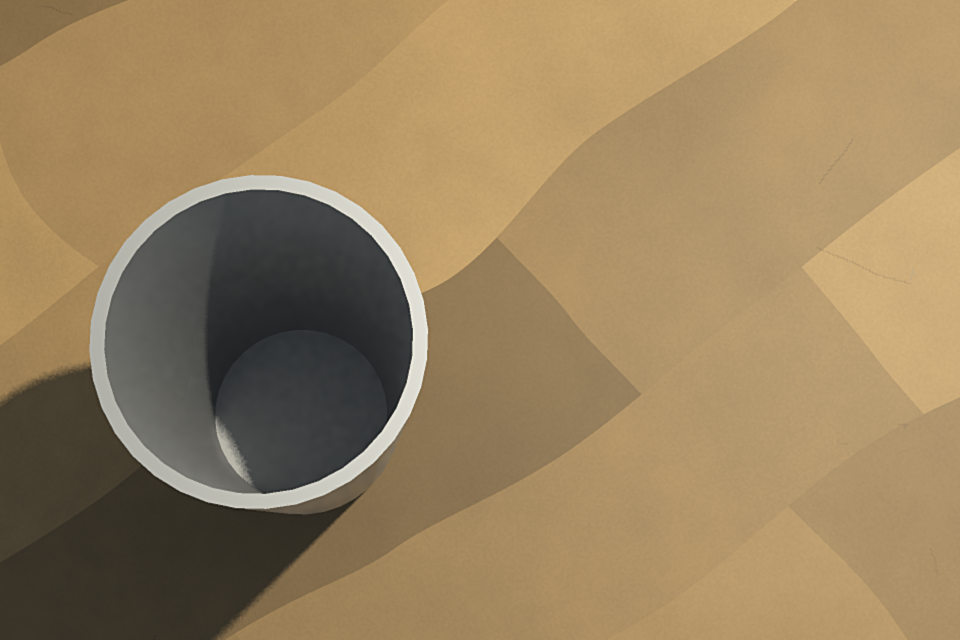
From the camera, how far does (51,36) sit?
2.103 feet

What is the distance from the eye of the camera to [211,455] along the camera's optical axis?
597mm

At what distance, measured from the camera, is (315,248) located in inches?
21.80

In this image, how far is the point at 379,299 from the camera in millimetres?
556

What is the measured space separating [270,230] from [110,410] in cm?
5.9

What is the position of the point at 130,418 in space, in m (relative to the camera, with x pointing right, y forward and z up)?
(-0.071, 0.518, -0.020)

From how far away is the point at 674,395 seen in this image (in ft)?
2.045

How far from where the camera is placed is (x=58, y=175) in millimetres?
635

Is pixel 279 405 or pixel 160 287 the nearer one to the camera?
pixel 160 287

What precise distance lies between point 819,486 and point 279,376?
0.441 ft

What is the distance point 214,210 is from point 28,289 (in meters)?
0.119

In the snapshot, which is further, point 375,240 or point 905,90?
point 905,90

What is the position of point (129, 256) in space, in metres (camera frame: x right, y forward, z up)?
(-0.071, 0.517, 0.013)

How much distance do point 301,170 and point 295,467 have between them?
0.075 meters

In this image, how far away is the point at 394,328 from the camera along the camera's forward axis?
555 mm

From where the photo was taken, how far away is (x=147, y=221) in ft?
1.700

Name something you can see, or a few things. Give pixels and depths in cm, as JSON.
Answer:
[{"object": "cup", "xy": [260, 345], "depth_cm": 62.2}]

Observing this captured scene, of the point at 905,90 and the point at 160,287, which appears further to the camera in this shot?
the point at 905,90
